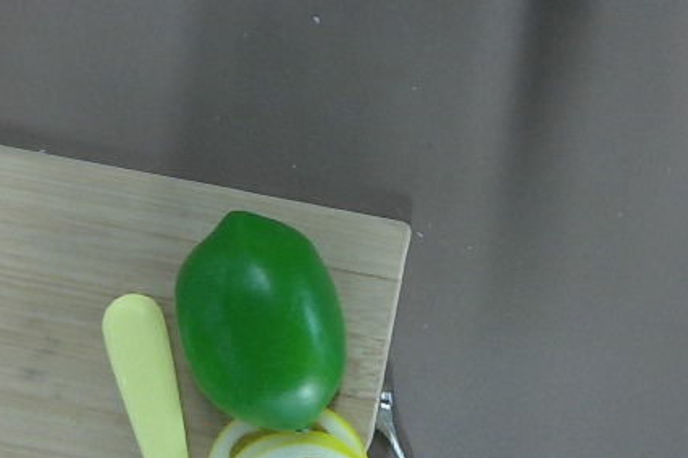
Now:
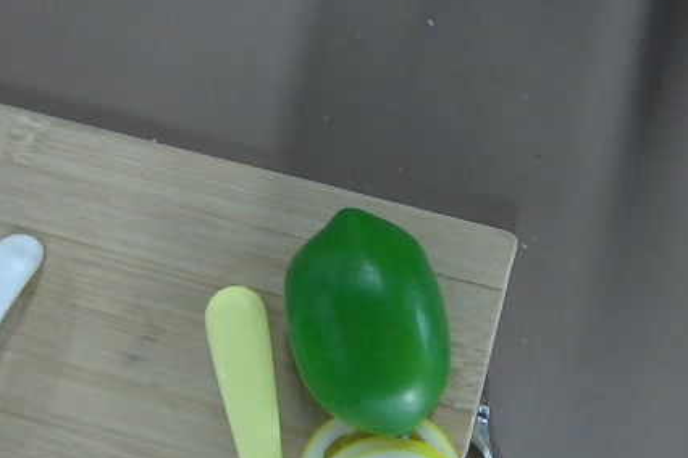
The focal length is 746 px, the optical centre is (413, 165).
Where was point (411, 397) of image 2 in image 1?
[306, 392]
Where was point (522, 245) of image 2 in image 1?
[417, 235]
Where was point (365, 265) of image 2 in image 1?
[252, 267]
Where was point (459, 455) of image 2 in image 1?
[364, 442]
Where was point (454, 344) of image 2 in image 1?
[353, 335]
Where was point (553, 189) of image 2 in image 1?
[444, 178]
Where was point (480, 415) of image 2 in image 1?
[383, 402]
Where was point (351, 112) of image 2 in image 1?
[241, 112]
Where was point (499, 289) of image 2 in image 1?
[395, 279]
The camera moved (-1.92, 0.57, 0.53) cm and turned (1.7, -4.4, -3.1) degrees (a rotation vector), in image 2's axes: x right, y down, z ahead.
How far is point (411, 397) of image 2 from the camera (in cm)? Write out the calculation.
Same point in image 1: (306, 392)
Lens distortion: small
Without the rotation = (306, 392) rotated by (-1.7, 4.4, 3.1) degrees = (351, 410)
Shift in x = 351 - 411 = -60 px
Pixels from centre = 351 - 413 = -62 px
Depth = (focal length × move right - pixels from centre × move ahead) / shift = (746 × (-1.92) - (-62) × 0.53) / (-60) = (-1432.32 - (-32.86)) / (-60) = -1399.46 / (-60) = 23.3 cm
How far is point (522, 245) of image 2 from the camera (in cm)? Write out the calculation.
Same point in image 1: (417, 235)
Lens distortion: small
Without the rotation = (417, 235) rotated by (-1.7, 4.4, 3.1) degrees = (470, 259)
Shift in x = 470 - 522 = -52 px
Pixels from centre = 470 - 413 = 57 px
Depth = (focal length × move right - pixels from centre × move ahead) / shift = (746 × (-1.92) - 57 × 0.53) / (-52) = (-1432.32 - 30.21) / (-52) = -1462.53 / (-52) = 28.1 cm
